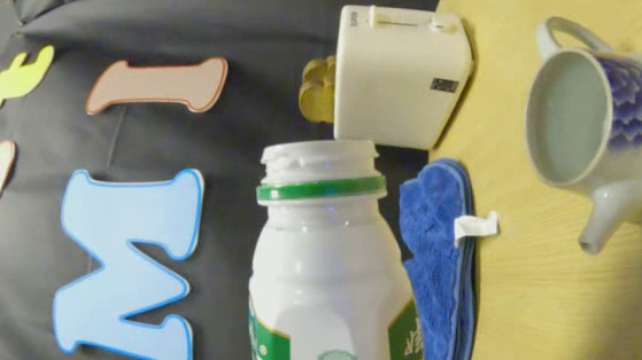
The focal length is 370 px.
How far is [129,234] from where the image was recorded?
1.861 ft

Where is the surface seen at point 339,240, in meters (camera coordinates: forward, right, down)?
(0.096, 0.005, 0.018)

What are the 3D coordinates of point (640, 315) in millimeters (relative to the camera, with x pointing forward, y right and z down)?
(125, 169, 74)

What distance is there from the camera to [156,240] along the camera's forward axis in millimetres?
562

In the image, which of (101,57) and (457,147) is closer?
(457,147)

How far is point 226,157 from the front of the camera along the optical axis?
60.9 centimetres

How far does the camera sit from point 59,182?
614mm

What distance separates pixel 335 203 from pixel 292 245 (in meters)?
0.017

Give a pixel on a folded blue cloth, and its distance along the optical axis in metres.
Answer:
(439, 256), 0.382 metres

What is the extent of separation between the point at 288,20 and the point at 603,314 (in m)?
0.762

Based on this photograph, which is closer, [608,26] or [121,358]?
[608,26]

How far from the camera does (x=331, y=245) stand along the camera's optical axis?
3.74 inches

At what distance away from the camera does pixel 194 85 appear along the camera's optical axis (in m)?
0.666

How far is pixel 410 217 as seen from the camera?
0.472 meters

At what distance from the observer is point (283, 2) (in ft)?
2.327

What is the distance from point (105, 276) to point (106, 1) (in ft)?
2.584

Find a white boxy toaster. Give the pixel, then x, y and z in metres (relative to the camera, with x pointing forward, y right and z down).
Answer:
[401, 77], at (0.414, 0.093, -0.140)

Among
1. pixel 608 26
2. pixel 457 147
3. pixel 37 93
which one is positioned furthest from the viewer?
pixel 37 93

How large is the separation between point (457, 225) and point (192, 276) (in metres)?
0.414
